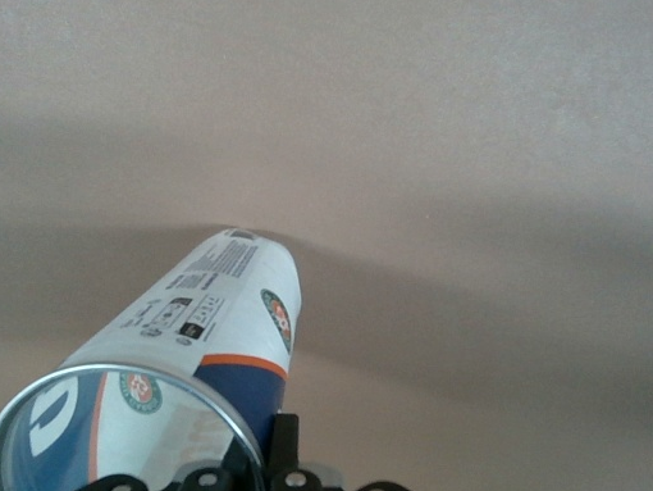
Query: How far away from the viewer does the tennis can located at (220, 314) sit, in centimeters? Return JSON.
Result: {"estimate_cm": 16.9}
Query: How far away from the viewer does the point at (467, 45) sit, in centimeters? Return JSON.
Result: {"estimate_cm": 29.6}
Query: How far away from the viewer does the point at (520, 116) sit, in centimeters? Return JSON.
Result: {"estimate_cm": 30.8}
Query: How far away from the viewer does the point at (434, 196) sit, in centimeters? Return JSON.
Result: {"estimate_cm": 31.7}
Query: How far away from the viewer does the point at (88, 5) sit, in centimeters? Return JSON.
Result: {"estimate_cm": 27.8}
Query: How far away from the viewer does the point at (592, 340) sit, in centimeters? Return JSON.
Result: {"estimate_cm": 35.0}
